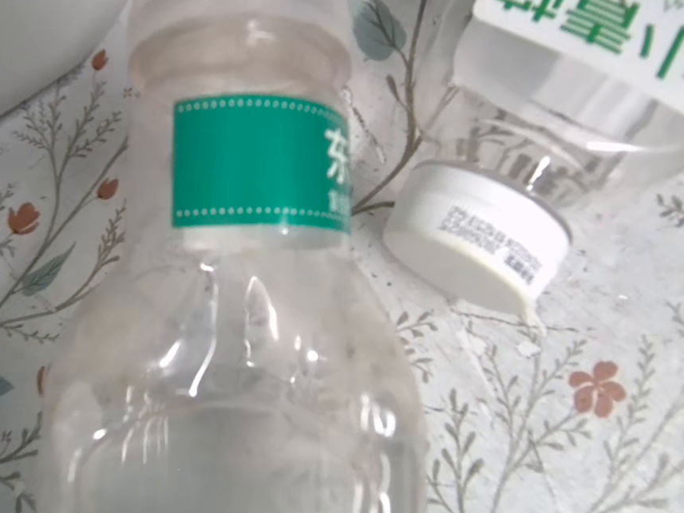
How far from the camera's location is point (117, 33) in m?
0.178

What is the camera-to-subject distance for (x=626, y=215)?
0.176 m

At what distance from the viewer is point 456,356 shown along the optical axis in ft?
0.545

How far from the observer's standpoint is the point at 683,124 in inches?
5.36

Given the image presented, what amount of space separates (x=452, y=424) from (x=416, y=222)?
6.1cm

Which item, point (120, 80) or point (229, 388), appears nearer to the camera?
point (229, 388)

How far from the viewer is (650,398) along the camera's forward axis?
16.8 centimetres

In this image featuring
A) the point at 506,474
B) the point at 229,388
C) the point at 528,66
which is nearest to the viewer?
the point at 229,388

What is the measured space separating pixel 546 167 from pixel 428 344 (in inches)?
2.24

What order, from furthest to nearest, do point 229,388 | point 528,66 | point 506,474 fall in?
point 506,474 → point 528,66 → point 229,388

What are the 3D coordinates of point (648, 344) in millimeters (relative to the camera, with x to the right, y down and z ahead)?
(80, 23, 170)

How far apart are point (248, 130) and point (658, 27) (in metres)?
0.106

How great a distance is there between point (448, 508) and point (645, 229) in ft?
0.302

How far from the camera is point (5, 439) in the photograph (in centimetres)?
15.2

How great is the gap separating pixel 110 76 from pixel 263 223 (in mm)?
131

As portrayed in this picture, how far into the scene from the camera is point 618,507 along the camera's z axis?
0.162 meters

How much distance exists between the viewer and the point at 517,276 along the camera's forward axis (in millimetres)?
132

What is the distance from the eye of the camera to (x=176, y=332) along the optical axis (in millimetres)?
72

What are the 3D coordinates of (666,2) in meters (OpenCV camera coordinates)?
(0.069, -0.052, 0.142)

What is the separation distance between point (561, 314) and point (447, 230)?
0.058m

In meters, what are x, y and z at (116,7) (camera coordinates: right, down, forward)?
(-0.071, -0.073, 0.159)

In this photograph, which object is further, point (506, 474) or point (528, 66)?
point (506, 474)
